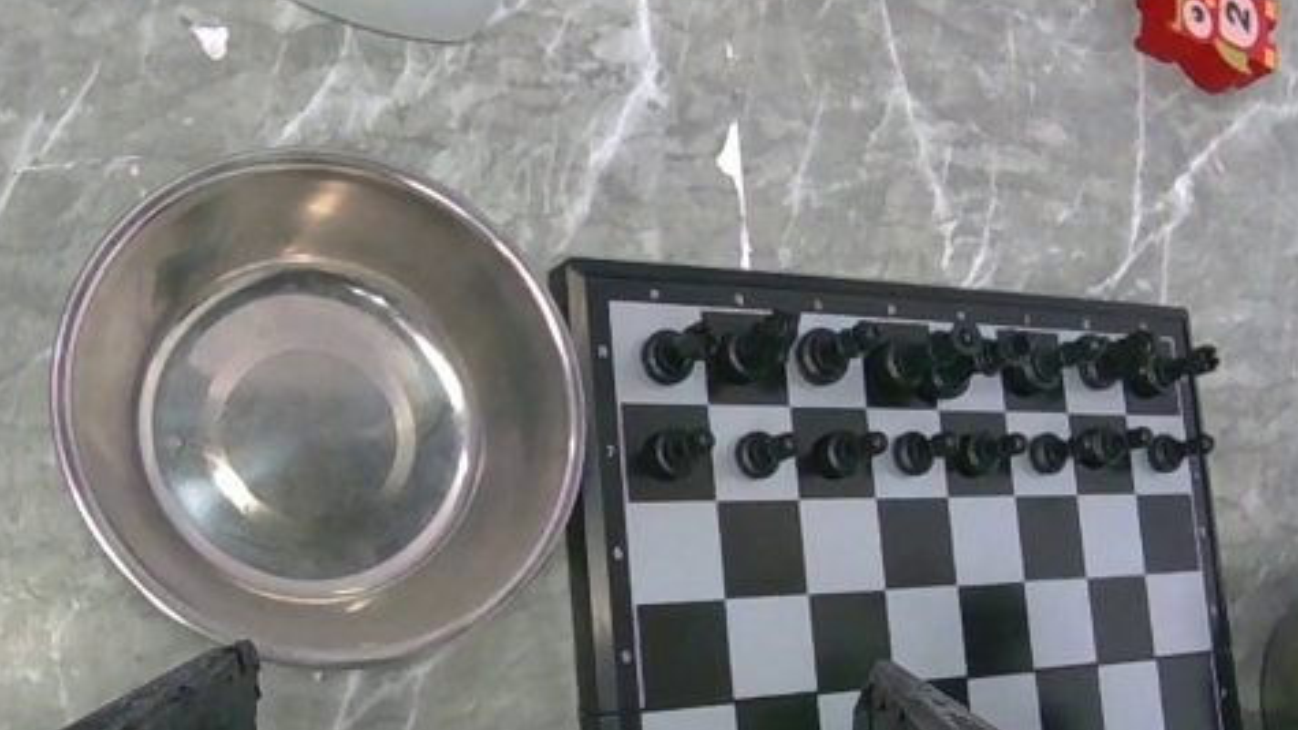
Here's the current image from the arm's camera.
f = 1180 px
On screen, relative to the steel bowl at pixel column 318, row 367, is the board at pixel column 1026, row 580 up or down?

down

in this photo, which way does the board at pixel column 1026, row 580 have to slide to end up at the steel bowl at pixel column 318, row 367: right or left?

left

I'm curious, is the steel bowl at pixel column 318, row 367 narrower than 3.1 inches?

nope

